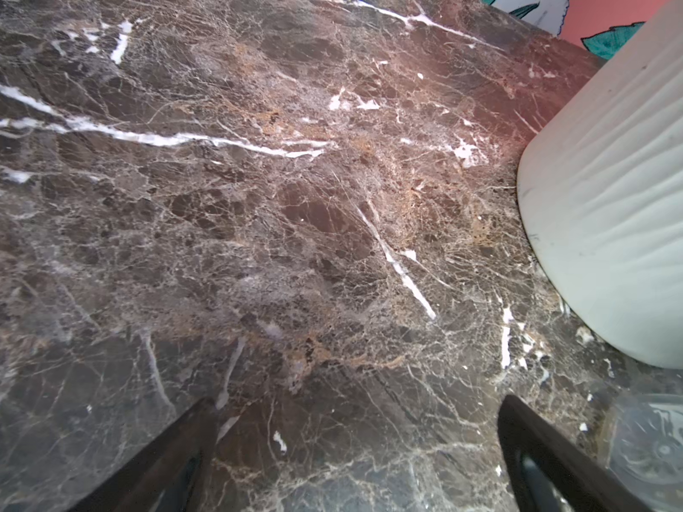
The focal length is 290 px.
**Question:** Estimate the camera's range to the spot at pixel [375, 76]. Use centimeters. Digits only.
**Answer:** 24.8

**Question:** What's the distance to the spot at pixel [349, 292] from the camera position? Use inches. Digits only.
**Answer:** 7.0

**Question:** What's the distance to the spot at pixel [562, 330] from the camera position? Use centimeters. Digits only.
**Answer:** 20.3

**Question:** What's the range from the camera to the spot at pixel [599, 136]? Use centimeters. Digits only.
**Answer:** 16.8

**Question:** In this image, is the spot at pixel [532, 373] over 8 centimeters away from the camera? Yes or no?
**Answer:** Yes

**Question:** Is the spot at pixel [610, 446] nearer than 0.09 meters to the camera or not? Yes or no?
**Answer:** No

